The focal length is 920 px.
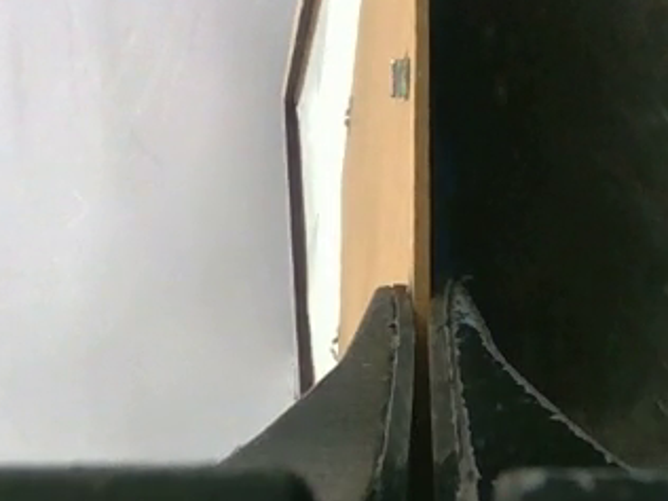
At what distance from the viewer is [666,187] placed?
0.622 feet

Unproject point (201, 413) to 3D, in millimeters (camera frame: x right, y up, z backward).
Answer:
(-130, -163, -955)

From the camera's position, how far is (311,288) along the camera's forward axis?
0.80m

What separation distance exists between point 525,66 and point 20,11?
2.160ft

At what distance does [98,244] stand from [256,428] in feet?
0.82

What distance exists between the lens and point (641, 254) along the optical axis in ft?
0.67

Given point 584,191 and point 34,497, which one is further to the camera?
point 584,191

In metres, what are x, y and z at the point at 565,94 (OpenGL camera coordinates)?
(0.063, 0.043, -0.242)

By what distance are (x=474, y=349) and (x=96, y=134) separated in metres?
0.80

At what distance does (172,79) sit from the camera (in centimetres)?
85.5

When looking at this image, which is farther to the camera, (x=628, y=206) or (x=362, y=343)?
(x=628, y=206)

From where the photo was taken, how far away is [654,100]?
193 millimetres

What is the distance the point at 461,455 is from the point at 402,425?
1.0cm

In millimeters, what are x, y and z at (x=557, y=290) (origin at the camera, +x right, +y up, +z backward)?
(63, -11, -255)

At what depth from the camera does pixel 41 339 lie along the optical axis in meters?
0.91

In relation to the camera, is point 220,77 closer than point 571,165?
No

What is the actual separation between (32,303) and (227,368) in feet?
0.64

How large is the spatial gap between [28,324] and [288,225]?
0.26 metres

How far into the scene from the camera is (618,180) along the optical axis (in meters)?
0.21

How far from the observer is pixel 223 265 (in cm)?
91.4

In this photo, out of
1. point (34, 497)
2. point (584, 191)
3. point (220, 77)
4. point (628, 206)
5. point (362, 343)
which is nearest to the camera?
point (34, 497)

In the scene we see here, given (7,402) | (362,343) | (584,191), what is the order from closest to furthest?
(362,343) → (584,191) → (7,402)

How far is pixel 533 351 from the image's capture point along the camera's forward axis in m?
0.27
